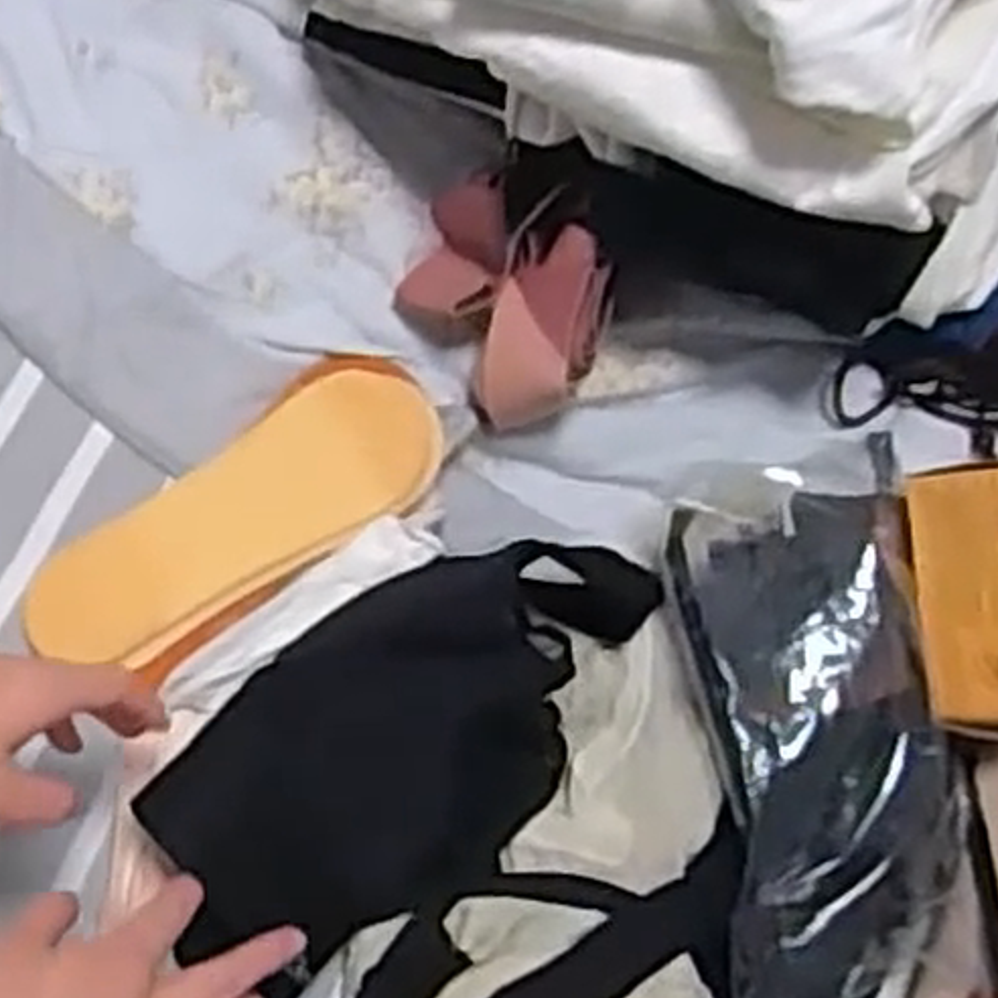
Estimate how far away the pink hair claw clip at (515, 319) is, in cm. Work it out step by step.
Edges: (439, 196), (580, 387)
Real size ≈ 11.0 cm
Size in the image = √((580 - 439)² + (387 - 196)²) = 237 px
Focal length ≈ 1500 px
Distance from the camera = focal length · real size / size in the image = 1500 · 11.0 / 237 = 69.6 cm
